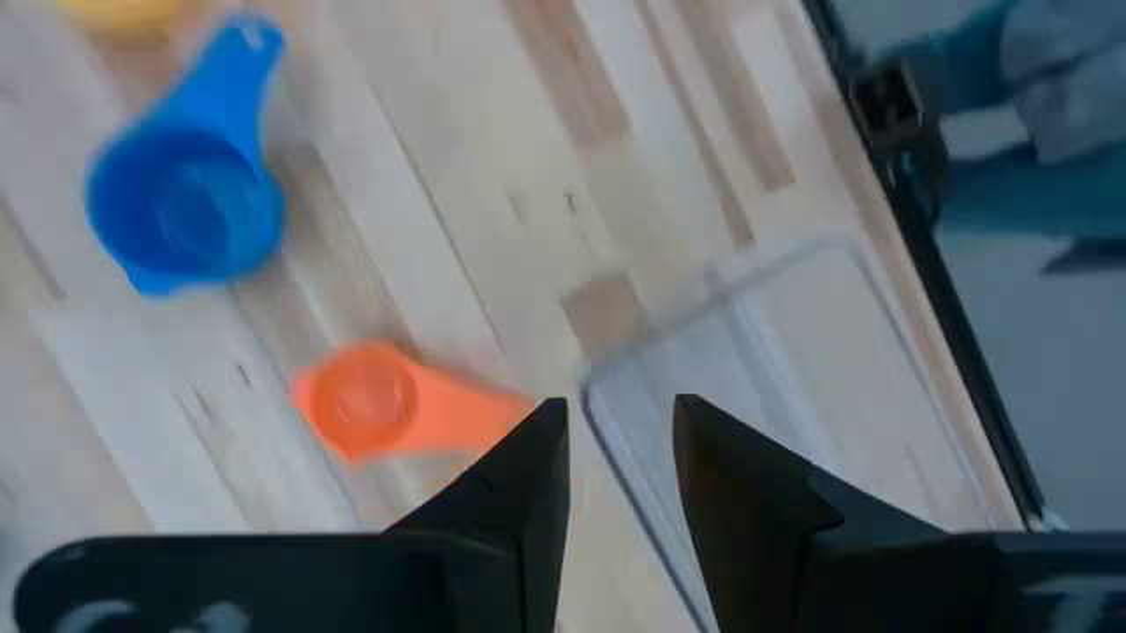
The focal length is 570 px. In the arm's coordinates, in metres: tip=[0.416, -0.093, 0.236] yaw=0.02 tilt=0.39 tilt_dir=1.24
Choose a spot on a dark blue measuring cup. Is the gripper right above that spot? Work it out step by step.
Dark blue measuring cup: pixel (185, 204)
Going straight down, the gripper lands at: (531, 361)
Gap right in the picture ≈ -0.190 m
Gap up in the picture ≈ 0.088 m
Picture right, in the arm's axes = (cos(yaw), sin(yaw)) = (cos(0.02), sin(0.02)) = (1.000, 0.020)
Picture up, in the arm's axes = (-sin(yaw), cos(yaw)) = (-0.020, 1.000)
Move = gap right · picture right + gap up · picture up = -0.190 · (1.000, 0.020) + 0.088 · (-0.020, 1.000) = (-0.192, 0.084) m
Target = tip + move = (0.416, -0.093) + (-0.192, 0.084) = (0.224, -0.009) m
Length of the move = √((-0.192)² + 0.084²) = 0.210 m
Lined up (within 0.02 m)? 0.210 ≥ 0.02, so no
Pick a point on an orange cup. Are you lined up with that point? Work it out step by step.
Orange cup: pixel (384, 405)
Going straight down, the gripper lands at: (531, 361)
Gap right in the picture ≈ -0.083 m
Gap up in the picture ≈ -0.023 m
Picture right, in the arm's axes = (cos(yaw), sin(yaw)) = (cos(0.02), sin(0.02)) = (1.000, 0.020)
Picture up, in the arm's axes = (-sin(yaw), cos(yaw)) = (-0.020, 1.000)
Move = gap right · picture right + gap up · picture up = -0.083 · (1.000, 0.020) + (-0.023) · (-0.020, 1.000) = (-0.083, -0.025) m
Target = tip + move = (0.416, -0.093) + (-0.083, -0.025) = (0.333, -0.118) m
Length of the move = √((-0.083)² + (-0.025)²) = 0.087 m
Lined up (within 0.02 m)? 0.087 ≥ 0.02, so no
